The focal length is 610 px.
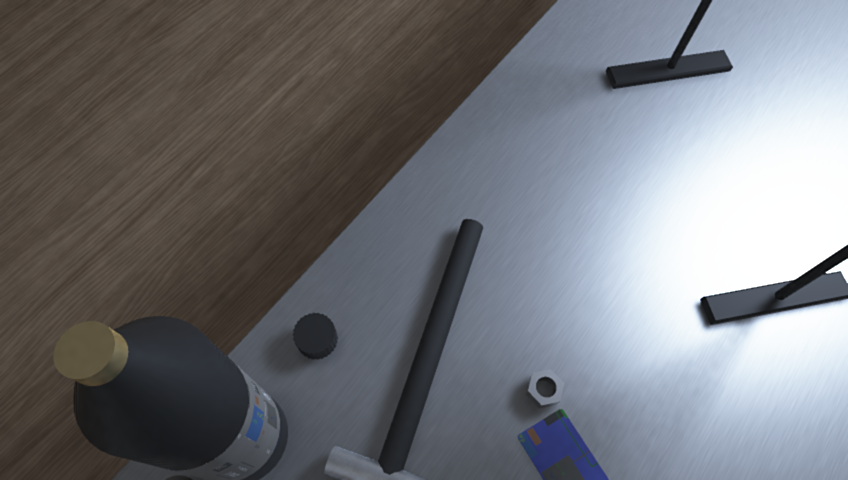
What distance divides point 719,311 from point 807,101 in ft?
1.10

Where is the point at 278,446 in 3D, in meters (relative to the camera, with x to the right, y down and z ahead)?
(-0.133, 0.188, 0.555)

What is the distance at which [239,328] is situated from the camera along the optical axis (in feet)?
4.54

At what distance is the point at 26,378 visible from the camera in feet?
4.36

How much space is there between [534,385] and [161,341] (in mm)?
365

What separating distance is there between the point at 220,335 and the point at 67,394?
0.34 m

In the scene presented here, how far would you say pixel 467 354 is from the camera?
0.62 m

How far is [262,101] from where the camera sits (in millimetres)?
1663

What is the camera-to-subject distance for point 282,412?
1.927 feet

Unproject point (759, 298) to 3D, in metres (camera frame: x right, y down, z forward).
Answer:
(0.355, 0.062, 0.643)

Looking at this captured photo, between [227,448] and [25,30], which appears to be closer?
[227,448]

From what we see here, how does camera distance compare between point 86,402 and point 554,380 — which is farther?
point 554,380

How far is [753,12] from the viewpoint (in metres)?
0.84

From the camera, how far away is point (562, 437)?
1.935 ft

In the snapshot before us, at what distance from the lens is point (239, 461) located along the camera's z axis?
0.48 metres

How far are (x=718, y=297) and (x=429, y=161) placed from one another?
0.35 metres

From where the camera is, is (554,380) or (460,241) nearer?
(554,380)
